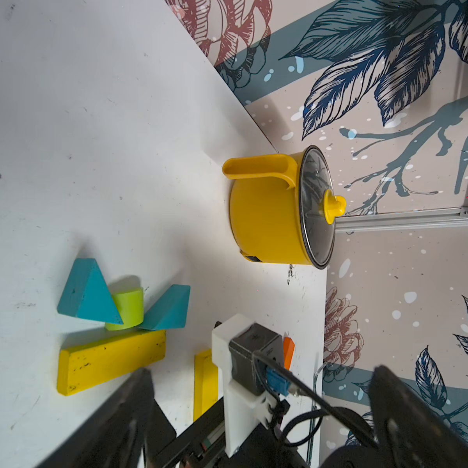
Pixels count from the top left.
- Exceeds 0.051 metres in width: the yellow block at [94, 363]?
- nope
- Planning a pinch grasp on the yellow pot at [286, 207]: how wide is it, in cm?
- The yellow pot at [286, 207]: about 17.1 centimetres.
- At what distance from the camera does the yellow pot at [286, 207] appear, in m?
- 0.341 metres or so.
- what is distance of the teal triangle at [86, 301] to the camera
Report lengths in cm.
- 19.5 centimetres or so.
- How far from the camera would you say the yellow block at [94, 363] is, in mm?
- It's roughly 211 millimetres from the lens.
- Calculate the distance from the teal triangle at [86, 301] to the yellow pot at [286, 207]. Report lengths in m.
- Somewhere around 0.232 metres.
